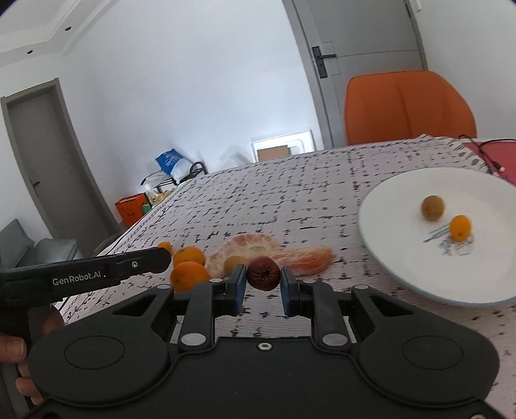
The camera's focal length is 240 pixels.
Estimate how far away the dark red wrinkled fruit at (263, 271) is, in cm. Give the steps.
Physical size: about 1.9 cm
Opposite edges: (261, 290), (265, 256)
Apparent size = sqrt((265 - 261)^2 + (290 - 256)^2) = 34 px
Distance from the camera = focal length * physical size / apparent size = 240 * 1.9 / 34 = 13.4 cm
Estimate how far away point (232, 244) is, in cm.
27.3
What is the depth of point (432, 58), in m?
1.026
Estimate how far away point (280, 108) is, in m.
1.632
